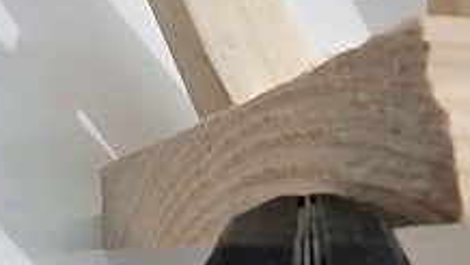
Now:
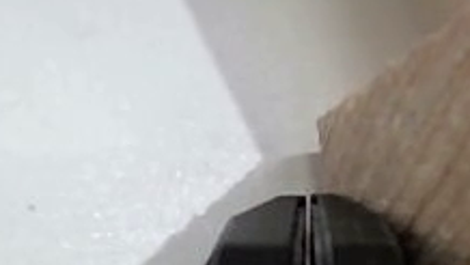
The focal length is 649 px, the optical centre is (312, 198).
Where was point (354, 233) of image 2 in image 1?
on the gripper
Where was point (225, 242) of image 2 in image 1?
on the gripper
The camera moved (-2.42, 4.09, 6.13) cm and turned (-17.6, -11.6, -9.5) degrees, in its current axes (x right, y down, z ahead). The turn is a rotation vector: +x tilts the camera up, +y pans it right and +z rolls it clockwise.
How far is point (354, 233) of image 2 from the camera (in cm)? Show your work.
In image 1: it moves with the camera, so can't triangulate
Depth by eye ≈ 8.2 cm
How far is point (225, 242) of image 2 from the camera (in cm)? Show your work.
In image 1: it moves with the camera, so can't triangulate
Depth by eye ≈ 8.2 cm
